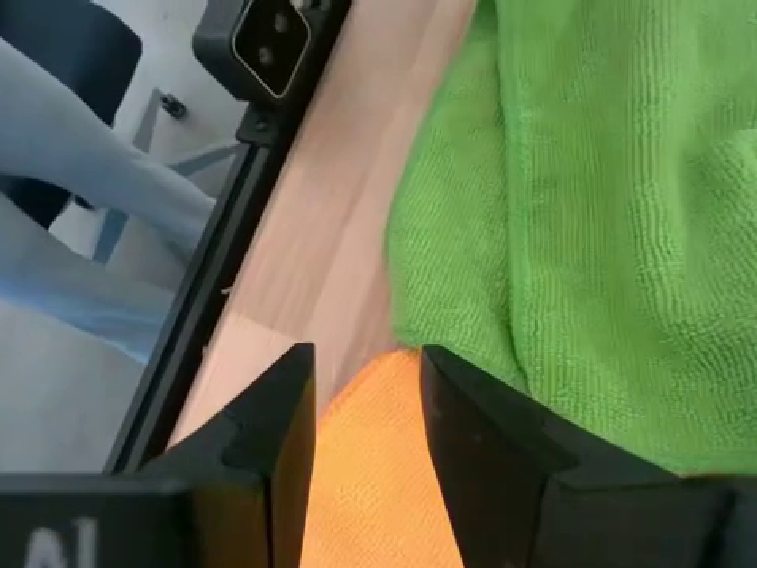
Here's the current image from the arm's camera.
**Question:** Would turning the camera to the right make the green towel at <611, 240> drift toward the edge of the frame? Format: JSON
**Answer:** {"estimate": "no"}

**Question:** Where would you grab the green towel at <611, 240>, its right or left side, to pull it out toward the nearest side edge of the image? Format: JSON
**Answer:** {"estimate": "right"}

